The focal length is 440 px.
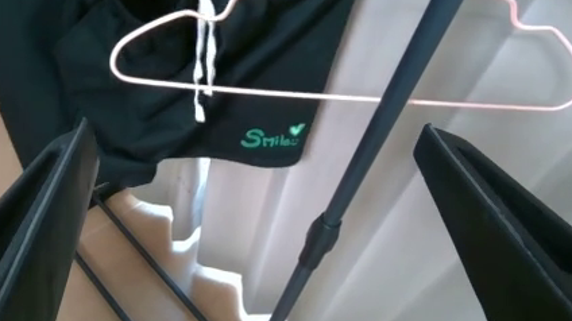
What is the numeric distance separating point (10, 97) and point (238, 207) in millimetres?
650

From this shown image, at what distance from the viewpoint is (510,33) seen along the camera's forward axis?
49.7 centimetres

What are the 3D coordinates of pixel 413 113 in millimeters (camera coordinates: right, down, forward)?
(174, -64, 631)

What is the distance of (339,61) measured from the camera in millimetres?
655

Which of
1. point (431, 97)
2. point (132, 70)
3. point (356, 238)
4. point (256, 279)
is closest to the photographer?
point (132, 70)

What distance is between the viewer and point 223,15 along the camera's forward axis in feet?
1.49

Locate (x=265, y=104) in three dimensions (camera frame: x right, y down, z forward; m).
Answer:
(-0.032, -0.077, 0.605)

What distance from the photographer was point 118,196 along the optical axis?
4.722 ft

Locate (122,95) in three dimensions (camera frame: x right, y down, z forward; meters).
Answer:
(-0.208, -0.083, 0.523)

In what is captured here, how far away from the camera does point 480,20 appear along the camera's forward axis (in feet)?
1.69

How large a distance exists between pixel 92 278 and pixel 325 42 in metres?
1.05

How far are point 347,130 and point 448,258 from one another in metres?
0.27

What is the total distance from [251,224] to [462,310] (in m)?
0.54

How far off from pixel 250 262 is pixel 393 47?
0.77 metres

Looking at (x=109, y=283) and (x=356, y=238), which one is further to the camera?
(x=109, y=283)

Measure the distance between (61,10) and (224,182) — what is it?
0.62 m

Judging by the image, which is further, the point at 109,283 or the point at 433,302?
the point at 109,283

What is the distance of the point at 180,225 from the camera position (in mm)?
1314

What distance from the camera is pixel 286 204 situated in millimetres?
901

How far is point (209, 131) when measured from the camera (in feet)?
2.02

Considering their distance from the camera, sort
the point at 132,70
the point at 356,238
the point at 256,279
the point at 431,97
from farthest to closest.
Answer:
the point at 256,279
the point at 356,238
the point at 431,97
the point at 132,70

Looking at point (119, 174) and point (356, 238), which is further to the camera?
point (356, 238)

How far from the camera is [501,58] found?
521mm
